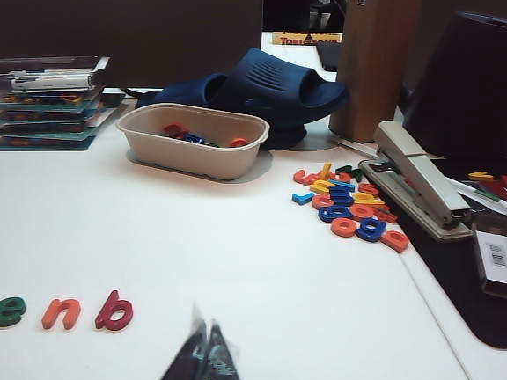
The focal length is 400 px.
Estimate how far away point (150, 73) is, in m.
0.695
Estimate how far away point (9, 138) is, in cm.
54.7
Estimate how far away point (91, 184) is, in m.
0.459
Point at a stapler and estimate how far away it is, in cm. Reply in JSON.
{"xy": [402, 171], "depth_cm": 43.2}
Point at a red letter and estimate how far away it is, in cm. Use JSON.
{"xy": [113, 303], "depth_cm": 29.7}
